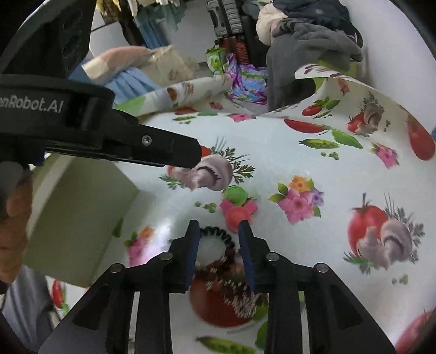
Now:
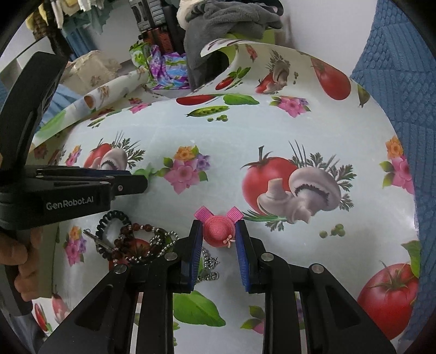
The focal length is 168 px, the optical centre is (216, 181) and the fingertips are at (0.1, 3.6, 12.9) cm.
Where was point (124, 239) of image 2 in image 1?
[226, 261]
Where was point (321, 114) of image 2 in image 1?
[406, 169]
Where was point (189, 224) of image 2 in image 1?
[298, 257]
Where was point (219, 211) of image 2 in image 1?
[326, 249]
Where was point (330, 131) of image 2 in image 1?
[412, 189]
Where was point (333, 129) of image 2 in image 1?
[414, 186]
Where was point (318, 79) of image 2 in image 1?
[409, 134]
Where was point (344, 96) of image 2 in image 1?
[427, 157]
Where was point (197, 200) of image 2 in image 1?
[309, 234]
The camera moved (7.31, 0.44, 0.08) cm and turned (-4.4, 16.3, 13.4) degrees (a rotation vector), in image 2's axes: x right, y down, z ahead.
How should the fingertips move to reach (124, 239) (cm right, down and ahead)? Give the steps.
Match in image 1: (226, 261)
Lens distortion: too large to triangulate
Depth by eye ≈ 14.1 cm
Right of the camera ≈ -9.0 cm
Down from the camera ≈ 5.7 cm
Offset = (right, down, depth) - fingertips = (-9.0, 5.7, 14.1) - (0.1, 3.6, 12.9) = (-9.1, 2.1, 1.2) cm
Between the fingers? no
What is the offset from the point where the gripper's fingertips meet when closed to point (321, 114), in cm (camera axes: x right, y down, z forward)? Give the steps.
Match in image 1: (406, 169)
Lens distortion: too large to triangulate
Depth by eye ≈ 17.4 cm
Right of the camera ≈ 13.7 cm
Down from the camera ≈ -8.7 cm
Offset = (right, down, depth) - fingertips = (13.7, -8.7, 17.4) - (0.1, 3.6, 12.9) = (13.6, -12.3, 4.5) cm
Between the fingers? no
